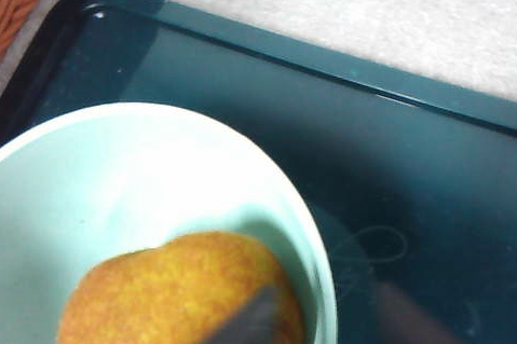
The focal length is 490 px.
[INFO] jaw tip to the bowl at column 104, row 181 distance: 8 cm
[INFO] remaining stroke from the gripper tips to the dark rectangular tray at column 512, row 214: 4 cm
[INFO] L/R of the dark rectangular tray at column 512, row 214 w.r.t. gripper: right
